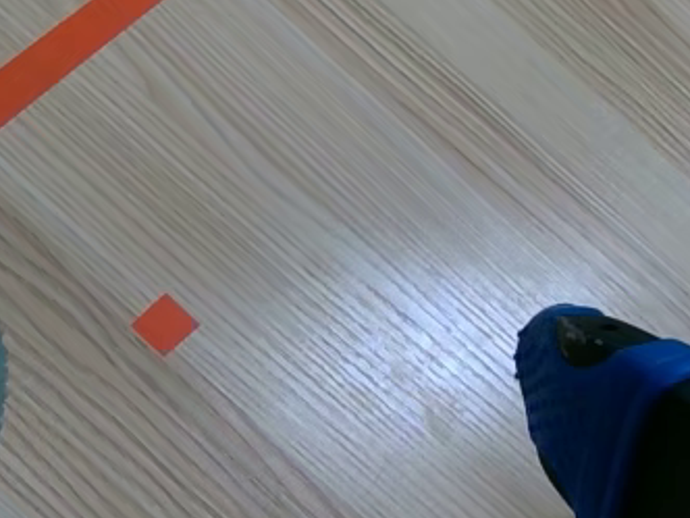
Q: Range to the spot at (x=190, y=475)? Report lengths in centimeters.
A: Close to 31.4 centimeters.
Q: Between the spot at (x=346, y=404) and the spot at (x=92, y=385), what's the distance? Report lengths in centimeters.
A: Straight line: 10.4 centimeters.
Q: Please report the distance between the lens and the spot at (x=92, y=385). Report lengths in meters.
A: Maybe 0.315 meters.
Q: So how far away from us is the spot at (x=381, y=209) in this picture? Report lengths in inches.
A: Roughly 14.9 inches from the viewpoint.
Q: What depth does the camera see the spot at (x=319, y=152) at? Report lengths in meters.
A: I'd estimate 0.378 meters.
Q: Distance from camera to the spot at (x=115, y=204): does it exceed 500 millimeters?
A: No.
